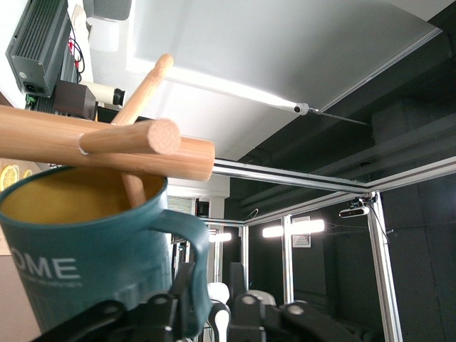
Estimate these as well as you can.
[request] What horizontal-and-vertical displacement aligns the gripper with the cup? No need to be exact. Reply in plain English.
[reply] Translate 5 cm to the left and 3 cm up.
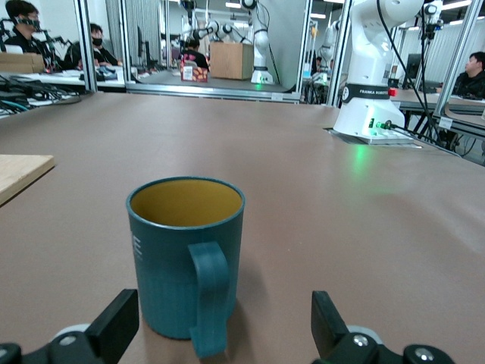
[request] What horizontal-and-vertical displacement aligns the gripper with the cutting board at pixel (19,170)? No need to be exact. Reply in plain English.
[reply] Translate 32 cm to the left and 6 cm up.
